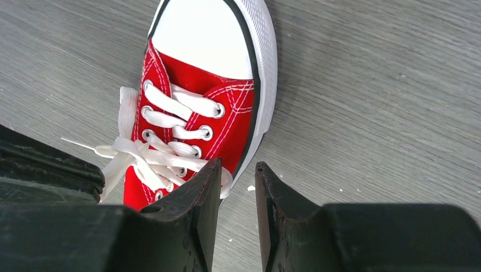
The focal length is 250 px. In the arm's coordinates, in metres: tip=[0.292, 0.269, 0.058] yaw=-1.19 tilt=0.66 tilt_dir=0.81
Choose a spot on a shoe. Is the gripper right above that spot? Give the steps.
Shoe: at (195, 116)
Spot straight below the gripper: (243, 157)
Gap right in the picture ≈ -0.027 m
Gap up in the picture ≈ 0.028 m
Picture right, in the arm's axes = (cos(yaw), sin(yaw)) = (cos(-1.19), sin(-1.19)) = (0.372, -0.928)
Picture up, in the arm's axes = (-sin(yaw), cos(yaw)) = (0.928, 0.372)
Move = gap right × picture right + gap up × picture up = -0.027 × (0.372, -0.928) + 0.028 × (0.928, 0.372) = (0.016, 0.035) m
New position = tip + move = (0.292, 0.269) + (0.016, 0.035) = (0.308, 0.304) m
Length of the move = √(0.016² + 0.035²) = 0.038 m
Lined up (within 0.02 m)? 0.038 ≥ 0.02, so no
